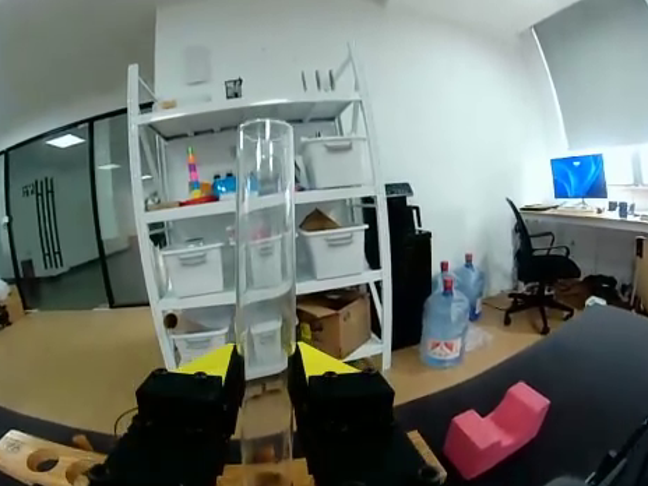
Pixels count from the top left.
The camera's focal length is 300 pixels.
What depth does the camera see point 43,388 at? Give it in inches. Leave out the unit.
42
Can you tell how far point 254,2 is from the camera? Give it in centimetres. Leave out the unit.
153
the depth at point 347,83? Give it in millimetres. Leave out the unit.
1743
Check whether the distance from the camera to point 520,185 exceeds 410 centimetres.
no
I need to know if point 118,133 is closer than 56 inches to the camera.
no
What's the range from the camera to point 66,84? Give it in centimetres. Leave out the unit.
196
